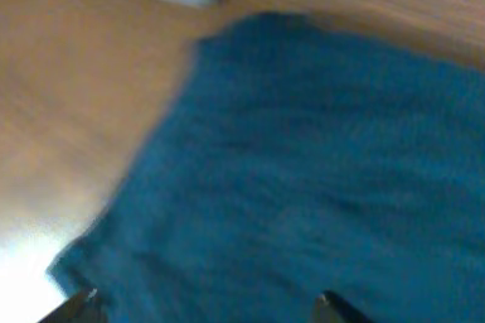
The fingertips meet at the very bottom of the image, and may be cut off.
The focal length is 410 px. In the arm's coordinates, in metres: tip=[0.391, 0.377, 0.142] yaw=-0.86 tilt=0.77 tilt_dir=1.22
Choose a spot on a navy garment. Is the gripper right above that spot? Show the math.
Navy garment: pixel (355, 169)
Where the gripper would land: (315, 280)
Error right in the picture ~ 0.023 m
Error up in the picture ~ 0.058 m
Picture right, in the arm's axes = (cos(yaw), sin(yaw)) = (cos(-0.86), sin(-0.86)) = (0.652, -0.758)
Picture up, in the arm's axes = (-sin(yaw), cos(yaw)) = (0.758, 0.652)
Move = error right * picture right + error up * picture up = 0.023 * (0.652, -0.758) + 0.058 * (0.758, 0.652) = (0.059, 0.020) m
Goal = tip + move = (0.391, 0.377) + (0.059, 0.020) = (0.450, 0.397) m
Length of the move = sqrt(0.059**2 + 0.020**2) = 0.062 m
Lined up (within 0.02 m)? 0.062 >= 0.02, so no
